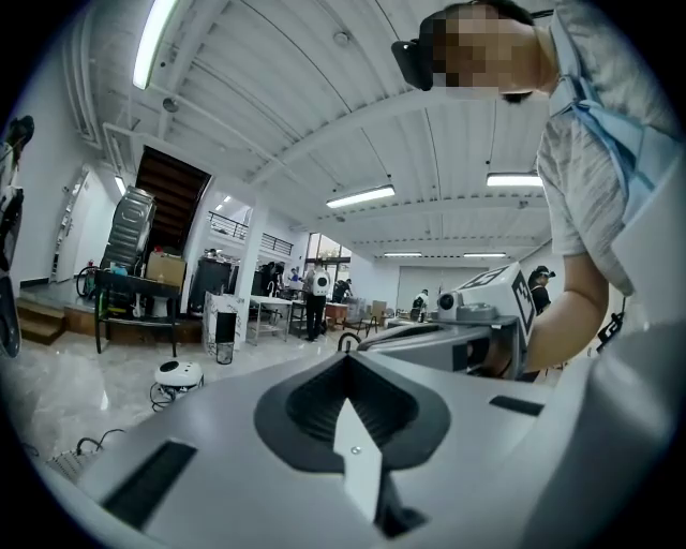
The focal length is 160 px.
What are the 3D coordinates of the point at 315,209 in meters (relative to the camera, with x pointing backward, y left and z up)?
(-3.664, 0.681, 1.526)

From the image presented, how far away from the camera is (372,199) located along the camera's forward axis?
9.891 feet

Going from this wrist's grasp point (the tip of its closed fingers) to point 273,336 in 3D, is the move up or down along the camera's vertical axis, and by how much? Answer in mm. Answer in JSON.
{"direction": "down", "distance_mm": 1298}

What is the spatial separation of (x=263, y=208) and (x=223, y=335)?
2.301 meters

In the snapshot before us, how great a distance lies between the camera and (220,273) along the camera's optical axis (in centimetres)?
244.3

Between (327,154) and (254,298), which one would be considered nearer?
(327,154)

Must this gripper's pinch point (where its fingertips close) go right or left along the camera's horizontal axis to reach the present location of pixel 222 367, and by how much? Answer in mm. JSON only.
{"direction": "left", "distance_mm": 1468}

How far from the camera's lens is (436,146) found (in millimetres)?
1546

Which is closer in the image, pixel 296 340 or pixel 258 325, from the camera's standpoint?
pixel 258 325

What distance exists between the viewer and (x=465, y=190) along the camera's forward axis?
2152 millimetres

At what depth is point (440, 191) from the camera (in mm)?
2360

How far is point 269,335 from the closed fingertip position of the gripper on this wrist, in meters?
3.737

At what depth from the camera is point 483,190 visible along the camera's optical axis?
2.001 m

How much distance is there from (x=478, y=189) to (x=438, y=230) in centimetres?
172.2

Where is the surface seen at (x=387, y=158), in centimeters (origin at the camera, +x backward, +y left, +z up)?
(-194.0, -60.1, 161.6)

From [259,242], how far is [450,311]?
10.401 ft

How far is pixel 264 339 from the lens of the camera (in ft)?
9.464

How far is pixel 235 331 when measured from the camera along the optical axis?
2.007 m

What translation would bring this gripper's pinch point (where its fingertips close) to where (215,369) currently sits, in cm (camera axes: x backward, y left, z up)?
(-130.4, 148.7, -105.2)

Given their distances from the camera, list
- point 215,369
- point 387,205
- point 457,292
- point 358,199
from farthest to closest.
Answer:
point 387,205 → point 358,199 → point 215,369 → point 457,292

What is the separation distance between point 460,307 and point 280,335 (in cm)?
380.8

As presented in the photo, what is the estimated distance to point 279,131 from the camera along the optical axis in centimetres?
161.2

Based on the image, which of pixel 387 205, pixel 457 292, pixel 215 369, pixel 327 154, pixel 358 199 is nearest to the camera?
pixel 457 292

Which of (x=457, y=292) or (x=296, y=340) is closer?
(x=457, y=292)

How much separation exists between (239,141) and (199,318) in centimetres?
281.8

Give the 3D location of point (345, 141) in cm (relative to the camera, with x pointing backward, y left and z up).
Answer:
(-175.0, -1.7, 172.1)

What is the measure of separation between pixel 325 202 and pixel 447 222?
9.237 ft
